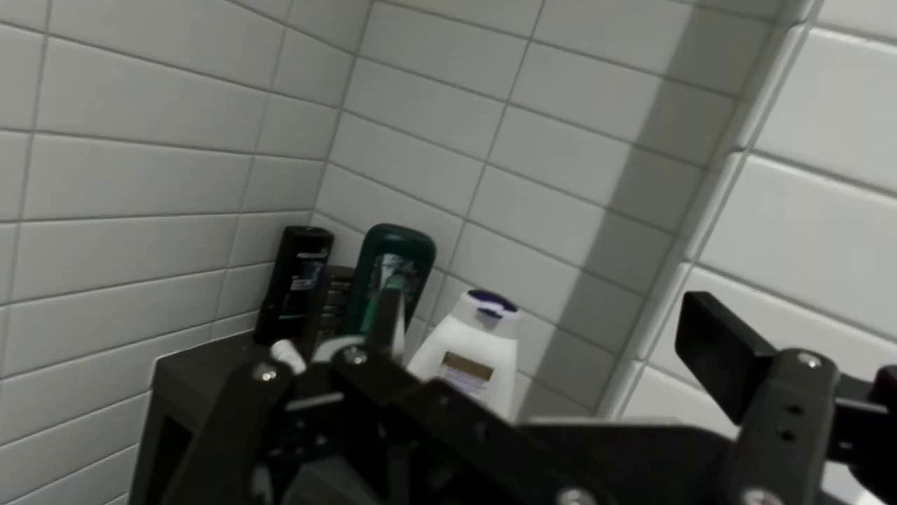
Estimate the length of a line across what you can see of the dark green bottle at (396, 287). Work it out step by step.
Actual size ≈ 8.2 cm
Opposite edges: (355, 275), (420, 294)
Apparent size = √((420 - 355)² + (294 - 275)²) = 68 px
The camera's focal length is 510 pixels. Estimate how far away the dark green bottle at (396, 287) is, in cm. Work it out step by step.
Depth = focal length · actual size / apparent size = 510 · 8.2 / 68 = 61.5 cm
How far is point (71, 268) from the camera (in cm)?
45.6
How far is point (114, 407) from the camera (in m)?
0.56
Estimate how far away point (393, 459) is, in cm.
9.7
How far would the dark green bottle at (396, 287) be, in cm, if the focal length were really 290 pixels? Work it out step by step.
Depth = focal length · actual size / apparent size = 290 · 8.2 / 68 = 35.0 cm
